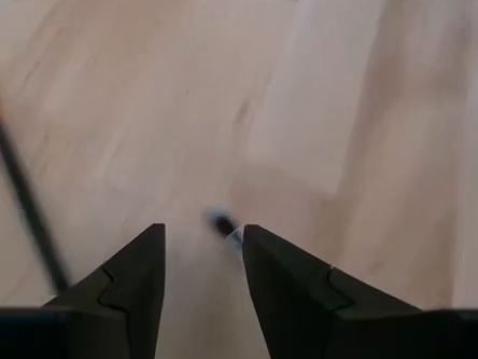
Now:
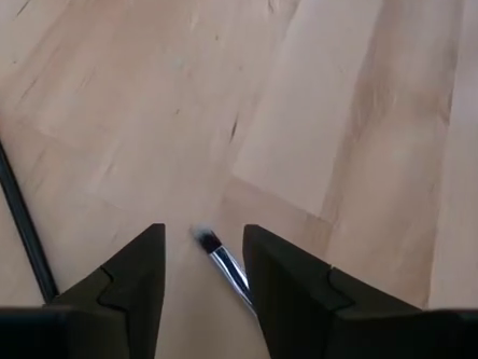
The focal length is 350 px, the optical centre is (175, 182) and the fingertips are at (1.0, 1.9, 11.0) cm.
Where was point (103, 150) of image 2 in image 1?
[109, 134]
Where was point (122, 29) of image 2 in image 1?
[126, 12]
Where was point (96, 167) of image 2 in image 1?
[102, 151]
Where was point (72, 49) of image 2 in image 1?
[75, 31]
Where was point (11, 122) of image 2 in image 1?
[14, 106]
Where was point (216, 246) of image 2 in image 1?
[232, 229]
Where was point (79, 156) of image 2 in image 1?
[84, 141]
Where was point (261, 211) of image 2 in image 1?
[275, 195]
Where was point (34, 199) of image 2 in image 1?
[39, 185]
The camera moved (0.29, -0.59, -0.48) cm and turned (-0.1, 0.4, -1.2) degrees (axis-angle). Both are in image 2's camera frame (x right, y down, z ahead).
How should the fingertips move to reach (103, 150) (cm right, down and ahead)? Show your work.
Same point in image 1: (109, 134)
Lens distortion: small
Without the rotation = (109, 134) rotated by (0.1, -0.4, 1.2) degrees = (107, 132)
Disparity in y = 132 - 150 = -18 px
Pixels from centre = 132 - 182 = -50 px
Depth = (focal length · move down - pixels from centre · move ahead) / disparity = (350 · (-0.59) - (-50) · (-0.48)) / (-18) = (-206.5 - 24) / (-18) = -230.5 / (-18) = 12.8 cm
Right of the camera = (x - centre x) · depth / focal length = (103 - 175) · 12.8 / 350 = -2.6 cm
Down from the camera = (y - centre y) · depth / focal length = (150 - 182) · 12.8 / 350 = -1.2 cm
Offset = (right, down, depth) - fingertips = (-2.6, -1.2, 12.8) - (1.0, 1.9, 11.0) = (-3.6, -3.1, 1.8) cm
Would the fingertips close on that exact spot? no
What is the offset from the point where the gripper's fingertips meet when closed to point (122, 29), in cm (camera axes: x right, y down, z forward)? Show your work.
Same point in image 1: (126, 12)
Lens distortion: small
Without the rotation = (126, 12) rotated by (0.1, -0.4, 1.2) degrees = (127, 10)
Disparity in y = 10 - 29 = -19 px
Pixels from centre = 10 - 182 = -172 px
Depth = (focal length · move down - pixels from centre · move ahead) / disparity = (350 · (-0.59) - (-172) · (-0.48)) / (-19) = (-206.5 - 82.56) / (-19) = -289.06 / (-19) = 15.2 cm
Right of the camera = (x - centre x) · depth / focal length = (122 - 175) · 15.2 / 350 = -2.3 cm
Down from the camera = (y - centre y) · depth / focal length = (29 - 182) · 15.2 / 350 = -6.6 cm
Offset = (right, down, depth) - fingertips = (-2.3, -6.6, 15.2) - (1.0, 1.9, 11.0) = (-3.3, -8.5, 4.2) cm
Would the fingertips close on that exact spot? no
